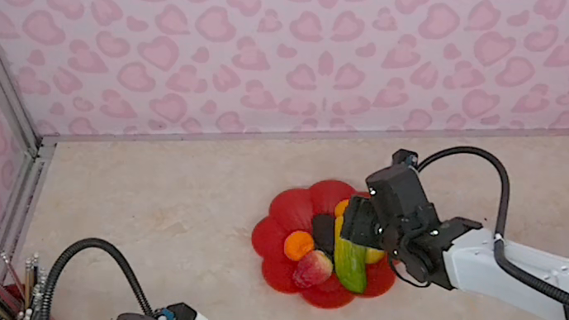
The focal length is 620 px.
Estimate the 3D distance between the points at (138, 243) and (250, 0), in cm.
46.1
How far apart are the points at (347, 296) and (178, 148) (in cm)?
47.2
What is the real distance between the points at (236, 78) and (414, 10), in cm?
34.8
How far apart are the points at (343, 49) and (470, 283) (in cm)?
57.8
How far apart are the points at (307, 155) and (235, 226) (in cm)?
21.4
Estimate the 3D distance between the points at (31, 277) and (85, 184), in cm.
34.4
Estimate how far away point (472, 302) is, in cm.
99.6
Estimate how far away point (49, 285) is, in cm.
58.8
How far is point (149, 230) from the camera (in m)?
1.096
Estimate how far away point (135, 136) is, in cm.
126.2
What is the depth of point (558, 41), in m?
1.114
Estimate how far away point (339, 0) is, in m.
1.049
